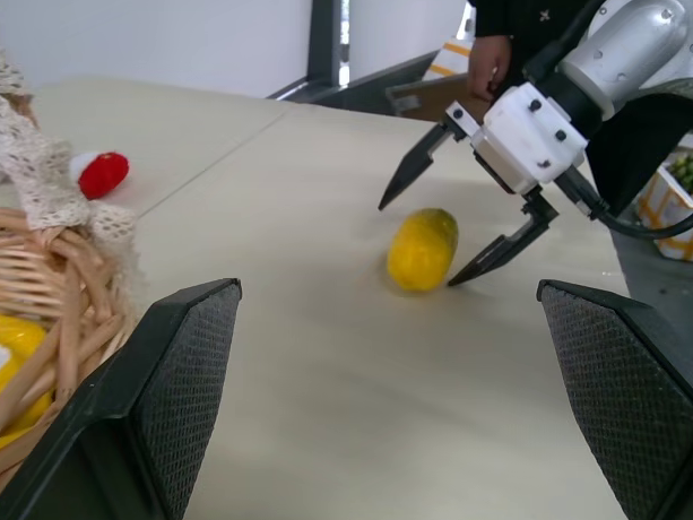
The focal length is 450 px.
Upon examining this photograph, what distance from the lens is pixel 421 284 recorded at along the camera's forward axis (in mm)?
295

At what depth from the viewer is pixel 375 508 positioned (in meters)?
0.187

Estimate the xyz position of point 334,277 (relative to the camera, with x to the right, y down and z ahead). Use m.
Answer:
(-0.009, 0.013, 0.321)

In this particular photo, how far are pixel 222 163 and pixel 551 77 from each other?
33.0 centimetres

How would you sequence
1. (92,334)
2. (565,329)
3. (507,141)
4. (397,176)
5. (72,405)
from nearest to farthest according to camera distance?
(72,405) → (565,329) → (92,334) → (507,141) → (397,176)

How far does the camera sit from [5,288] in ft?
0.662

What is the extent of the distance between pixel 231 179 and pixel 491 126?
0.282 m

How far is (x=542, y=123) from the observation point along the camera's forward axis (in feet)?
0.770

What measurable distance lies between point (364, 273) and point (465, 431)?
5.51 inches

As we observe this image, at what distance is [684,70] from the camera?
25.0 cm

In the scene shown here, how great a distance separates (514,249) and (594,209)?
0.055 meters

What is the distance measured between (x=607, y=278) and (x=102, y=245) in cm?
32.7

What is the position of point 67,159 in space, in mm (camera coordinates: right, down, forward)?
(-102, -37, 162)

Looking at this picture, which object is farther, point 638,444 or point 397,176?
point 397,176

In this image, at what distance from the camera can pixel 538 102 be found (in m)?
0.235

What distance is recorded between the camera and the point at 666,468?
2.40 inches

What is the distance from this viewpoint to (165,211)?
389 millimetres

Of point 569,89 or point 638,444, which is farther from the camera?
point 569,89

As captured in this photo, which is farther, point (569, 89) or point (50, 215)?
point (569, 89)

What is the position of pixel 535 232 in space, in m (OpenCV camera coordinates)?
(0.125, -0.018, 0.295)

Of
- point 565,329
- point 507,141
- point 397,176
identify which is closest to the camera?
point 565,329

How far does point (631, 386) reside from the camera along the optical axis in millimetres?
69

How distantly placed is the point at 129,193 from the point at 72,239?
27.7 centimetres
